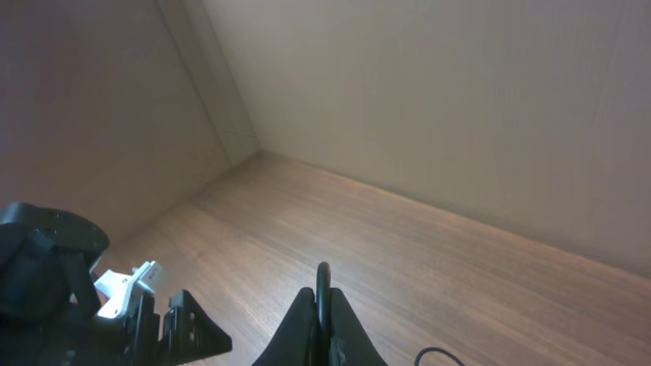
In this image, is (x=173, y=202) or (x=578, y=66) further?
(x=173, y=202)

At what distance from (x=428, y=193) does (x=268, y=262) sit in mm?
344

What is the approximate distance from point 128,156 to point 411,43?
0.696 m

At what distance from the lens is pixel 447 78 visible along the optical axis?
1.598 feet

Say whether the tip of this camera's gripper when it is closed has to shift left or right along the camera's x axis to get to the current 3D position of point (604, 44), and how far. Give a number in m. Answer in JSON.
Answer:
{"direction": "right", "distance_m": 0.294}

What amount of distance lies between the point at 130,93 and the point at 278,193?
422 millimetres

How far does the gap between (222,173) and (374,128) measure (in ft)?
1.747

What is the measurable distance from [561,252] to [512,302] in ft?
0.404

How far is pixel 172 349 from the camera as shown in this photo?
0.267m

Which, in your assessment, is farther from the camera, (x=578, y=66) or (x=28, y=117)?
(x=28, y=117)

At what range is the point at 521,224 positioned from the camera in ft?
1.790

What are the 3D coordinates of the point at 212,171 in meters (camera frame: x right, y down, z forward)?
(-0.323, -0.032, 0.967)

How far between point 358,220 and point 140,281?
0.427m

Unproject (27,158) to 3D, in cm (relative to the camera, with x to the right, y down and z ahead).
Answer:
(-60.5, -4.9, 67.1)

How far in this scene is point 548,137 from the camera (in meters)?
0.435

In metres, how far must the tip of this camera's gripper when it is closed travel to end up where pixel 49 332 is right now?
0.261

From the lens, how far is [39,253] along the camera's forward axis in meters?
0.222

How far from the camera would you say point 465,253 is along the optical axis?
54.1 cm

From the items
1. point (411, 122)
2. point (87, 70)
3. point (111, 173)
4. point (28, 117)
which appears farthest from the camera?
point (111, 173)

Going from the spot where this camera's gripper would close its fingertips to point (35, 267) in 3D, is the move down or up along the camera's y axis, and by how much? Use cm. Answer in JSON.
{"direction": "down", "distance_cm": 2.4}

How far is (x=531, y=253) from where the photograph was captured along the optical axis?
19.99 inches

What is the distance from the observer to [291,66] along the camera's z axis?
2.377 ft

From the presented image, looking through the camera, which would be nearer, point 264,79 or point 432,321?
point 432,321

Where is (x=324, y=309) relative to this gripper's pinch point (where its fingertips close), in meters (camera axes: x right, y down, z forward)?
(0.001, -0.004, -0.015)

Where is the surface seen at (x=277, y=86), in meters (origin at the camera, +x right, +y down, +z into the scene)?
(-0.111, -0.234, 0.810)

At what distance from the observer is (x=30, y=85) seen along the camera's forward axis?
64.9cm

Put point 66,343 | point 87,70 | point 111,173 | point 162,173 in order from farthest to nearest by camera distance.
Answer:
1. point 162,173
2. point 111,173
3. point 87,70
4. point 66,343
